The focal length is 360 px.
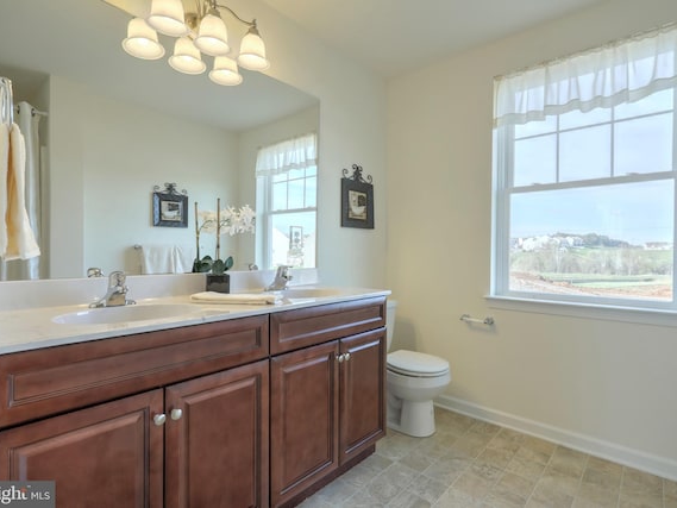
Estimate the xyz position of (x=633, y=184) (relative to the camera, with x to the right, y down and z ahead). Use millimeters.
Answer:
(1583, -370, 1887)

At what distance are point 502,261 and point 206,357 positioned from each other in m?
1.93

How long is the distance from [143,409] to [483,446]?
1828 millimetres

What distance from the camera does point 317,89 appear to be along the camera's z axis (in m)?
2.31

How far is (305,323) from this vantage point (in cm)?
154

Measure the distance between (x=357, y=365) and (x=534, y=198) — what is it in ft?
4.99

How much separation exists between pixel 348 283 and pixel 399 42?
1.63m

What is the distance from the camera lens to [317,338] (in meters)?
1.59

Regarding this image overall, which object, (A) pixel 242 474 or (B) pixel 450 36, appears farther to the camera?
(B) pixel 450 36

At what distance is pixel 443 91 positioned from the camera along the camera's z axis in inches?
101

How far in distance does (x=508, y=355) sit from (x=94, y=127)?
2.50 meters

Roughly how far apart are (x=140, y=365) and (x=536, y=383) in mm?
2148

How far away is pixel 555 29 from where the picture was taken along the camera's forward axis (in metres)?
2.08

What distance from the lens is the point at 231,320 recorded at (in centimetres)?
128

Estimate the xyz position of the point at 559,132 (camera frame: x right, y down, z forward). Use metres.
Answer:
(1.32, -0.72, 2.12)

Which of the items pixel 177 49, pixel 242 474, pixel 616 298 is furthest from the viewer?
pixel 616 298

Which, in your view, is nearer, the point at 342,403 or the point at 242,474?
the point at 242,474

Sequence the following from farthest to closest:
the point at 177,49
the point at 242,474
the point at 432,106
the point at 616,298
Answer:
the point at 432,106, the point at 616,298, the point at 177,49, the point at 242,474

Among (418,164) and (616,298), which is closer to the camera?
(616,298)

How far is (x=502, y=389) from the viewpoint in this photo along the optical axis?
7.61 feet

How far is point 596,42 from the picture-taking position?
1.94 metres

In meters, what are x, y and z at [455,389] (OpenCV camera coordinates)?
(0.82, 0.95, 2.53)

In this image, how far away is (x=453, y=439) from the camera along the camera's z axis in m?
2.14
